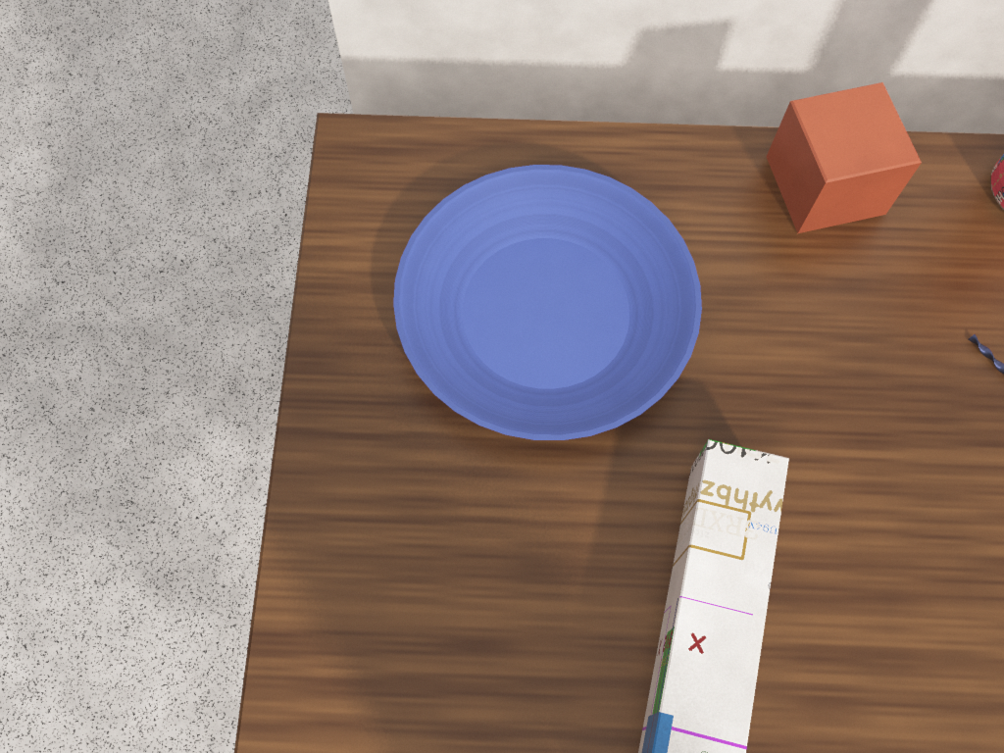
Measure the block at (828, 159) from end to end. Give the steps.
Actual size ≈ 7.6 cm
Edge pixels: (773, 171), (911, 141)
Size in the image = √((911 − 773)² + (171 − 141)²) = 141 px
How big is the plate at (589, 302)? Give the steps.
Actual size ≈ 16.2 cm
Edge pixels: (393, 302), (700, 302)
Size in the image = 700 − 393 = 307 px
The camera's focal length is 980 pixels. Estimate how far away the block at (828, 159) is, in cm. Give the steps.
Depth = focal length × actual size ÷ size in the image = 980 × 7.6 ÷ 141 = 52.8 cm
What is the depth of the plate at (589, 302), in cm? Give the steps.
Depth = focal length × actual size ÷ size in the image = 980 × 16.2 ÷ 307 = 51.7 cm
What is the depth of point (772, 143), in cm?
56.4
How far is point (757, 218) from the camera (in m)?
0.56
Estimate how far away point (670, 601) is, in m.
0.47
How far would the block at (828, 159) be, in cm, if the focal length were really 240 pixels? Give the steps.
Depth = focal length × actual size ÷ size in the image = 240 × 7.6 ÷ 141 = 12.9 cm
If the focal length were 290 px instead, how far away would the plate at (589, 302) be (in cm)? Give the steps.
Depth = focal length × actual size ÷ size in the image = 290 × 16.2 ÷ 307 = 15.3 cm
